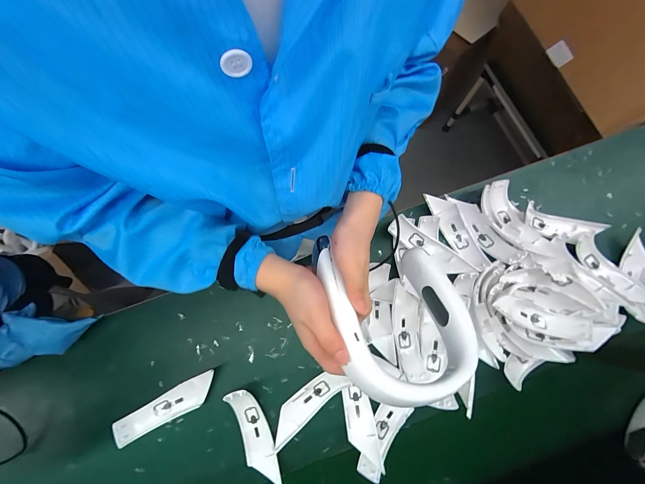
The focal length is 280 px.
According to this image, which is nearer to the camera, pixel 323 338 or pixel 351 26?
pixel 351 26

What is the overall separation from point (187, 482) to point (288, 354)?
282 millimetres

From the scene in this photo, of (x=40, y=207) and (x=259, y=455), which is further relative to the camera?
(x=259, y=455)

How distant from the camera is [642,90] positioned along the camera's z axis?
0.66 metres

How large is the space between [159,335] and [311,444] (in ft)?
1.20

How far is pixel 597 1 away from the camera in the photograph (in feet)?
2.21

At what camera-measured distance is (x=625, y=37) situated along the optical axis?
0.67 meters

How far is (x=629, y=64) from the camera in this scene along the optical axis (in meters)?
0.67

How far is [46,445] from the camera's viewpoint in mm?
533

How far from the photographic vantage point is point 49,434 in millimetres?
537

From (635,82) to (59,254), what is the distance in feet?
6.55

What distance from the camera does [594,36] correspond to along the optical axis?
0.70 meters

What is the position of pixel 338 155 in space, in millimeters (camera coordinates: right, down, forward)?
(16, -86, 275)

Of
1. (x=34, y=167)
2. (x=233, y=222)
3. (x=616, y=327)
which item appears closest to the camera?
(x=34, y=167)

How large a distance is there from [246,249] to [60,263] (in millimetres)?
1380

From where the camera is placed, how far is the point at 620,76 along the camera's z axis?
26.91 inches

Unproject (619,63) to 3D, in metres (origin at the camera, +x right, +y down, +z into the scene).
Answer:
(0.727, -0.436, 0.682)

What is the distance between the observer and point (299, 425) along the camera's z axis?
0.51 m

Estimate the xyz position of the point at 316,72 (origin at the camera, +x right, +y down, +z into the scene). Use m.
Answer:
(-0.004, -0.120, 0.197)

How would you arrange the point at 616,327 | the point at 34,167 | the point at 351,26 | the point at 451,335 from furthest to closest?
1. the point at 616,327
2. the point at 451,335
3. the point at 34,167
4. the point at 351,26

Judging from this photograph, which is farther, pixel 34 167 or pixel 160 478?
pixel 160 478

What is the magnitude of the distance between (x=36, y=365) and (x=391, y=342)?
704 mm

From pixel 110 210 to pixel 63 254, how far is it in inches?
51.95
